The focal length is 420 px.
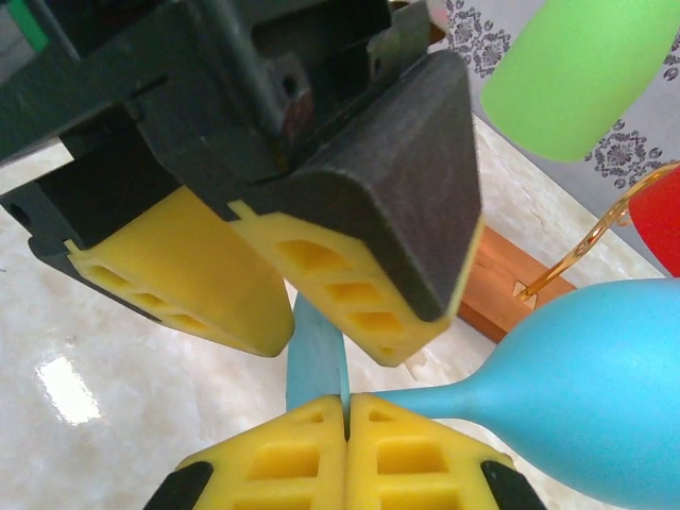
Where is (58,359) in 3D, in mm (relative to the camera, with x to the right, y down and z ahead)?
(-168, 60, 247)

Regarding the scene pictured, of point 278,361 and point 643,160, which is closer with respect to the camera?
point 278,361

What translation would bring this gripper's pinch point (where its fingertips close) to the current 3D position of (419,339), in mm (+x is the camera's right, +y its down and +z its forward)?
(15, -20, -11)

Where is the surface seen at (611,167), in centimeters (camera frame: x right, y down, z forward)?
(38.8, -13.2, 59.3)

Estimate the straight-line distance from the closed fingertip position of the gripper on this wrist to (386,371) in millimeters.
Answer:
236

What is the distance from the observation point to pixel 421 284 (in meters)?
0.063

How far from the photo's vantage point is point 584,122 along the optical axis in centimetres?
23.9

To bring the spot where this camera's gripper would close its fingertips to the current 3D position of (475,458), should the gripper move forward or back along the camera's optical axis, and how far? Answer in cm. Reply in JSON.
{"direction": "back", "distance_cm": 2.9}

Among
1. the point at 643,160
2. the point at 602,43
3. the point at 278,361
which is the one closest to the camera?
the point at 602,43

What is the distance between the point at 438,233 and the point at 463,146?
0.021 m

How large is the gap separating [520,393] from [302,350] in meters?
0.068

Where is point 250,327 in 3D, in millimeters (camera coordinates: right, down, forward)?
(-26, 19, 119)

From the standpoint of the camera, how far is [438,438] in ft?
0.231

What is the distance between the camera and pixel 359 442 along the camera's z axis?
6.9 cm

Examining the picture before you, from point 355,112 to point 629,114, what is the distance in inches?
25.66

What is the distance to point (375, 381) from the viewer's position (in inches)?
12.33

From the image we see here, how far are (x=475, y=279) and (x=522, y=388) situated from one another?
275 millimetres

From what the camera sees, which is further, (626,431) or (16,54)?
(626,431)

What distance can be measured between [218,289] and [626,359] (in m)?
0.116

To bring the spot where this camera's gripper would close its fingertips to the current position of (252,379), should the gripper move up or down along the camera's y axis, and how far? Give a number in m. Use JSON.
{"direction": "down", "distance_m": 0.046}

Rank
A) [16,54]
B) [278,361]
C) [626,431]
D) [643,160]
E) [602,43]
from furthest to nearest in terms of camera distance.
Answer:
1. [643,160]
2. [278,361]
3. [602,43]
4. [626,431]
5. [16,54]

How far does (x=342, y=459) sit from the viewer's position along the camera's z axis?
6.5 centimetres

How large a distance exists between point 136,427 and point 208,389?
0.046m

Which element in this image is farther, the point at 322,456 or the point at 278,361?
the point at 278,361

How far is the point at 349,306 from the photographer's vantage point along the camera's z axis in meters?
0.078

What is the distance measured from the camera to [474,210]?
8.3cm

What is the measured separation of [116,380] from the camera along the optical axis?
0.823 ft
